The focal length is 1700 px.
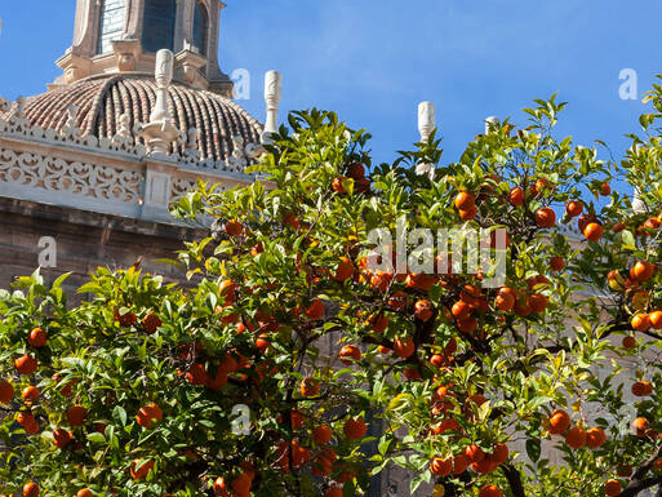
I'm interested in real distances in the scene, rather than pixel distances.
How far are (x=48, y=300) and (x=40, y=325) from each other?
300mm

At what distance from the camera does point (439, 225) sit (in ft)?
29.7

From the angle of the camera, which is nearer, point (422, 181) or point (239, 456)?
point (239, 456)

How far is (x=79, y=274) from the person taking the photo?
1105 inches

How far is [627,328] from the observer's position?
32.1 feet

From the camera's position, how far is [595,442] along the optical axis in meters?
8.96

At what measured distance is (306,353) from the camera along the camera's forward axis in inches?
367

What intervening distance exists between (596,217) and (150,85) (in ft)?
112

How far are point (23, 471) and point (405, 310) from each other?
7.40ft

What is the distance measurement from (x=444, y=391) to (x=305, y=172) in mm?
1602

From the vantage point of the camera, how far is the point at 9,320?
9115 mm

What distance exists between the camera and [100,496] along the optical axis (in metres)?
8.38

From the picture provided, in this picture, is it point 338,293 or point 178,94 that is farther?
point 178,94

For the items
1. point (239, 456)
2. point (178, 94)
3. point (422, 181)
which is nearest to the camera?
point (239, 456)

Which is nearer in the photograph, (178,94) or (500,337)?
(500,337)

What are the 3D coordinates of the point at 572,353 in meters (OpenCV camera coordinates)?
(1.42, 0.61, 9.88)

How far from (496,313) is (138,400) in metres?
2.11

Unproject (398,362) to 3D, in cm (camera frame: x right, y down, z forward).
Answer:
(39, 66, 979)

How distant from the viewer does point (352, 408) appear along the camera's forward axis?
9.19 metres

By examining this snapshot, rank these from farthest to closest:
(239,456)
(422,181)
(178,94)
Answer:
(178,94) > (422,181) > (239,456)

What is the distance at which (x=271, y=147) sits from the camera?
9.82 m

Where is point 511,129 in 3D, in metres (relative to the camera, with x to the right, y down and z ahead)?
(1.06, -0.70, 9.92)

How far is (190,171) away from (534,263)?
67.9 feet
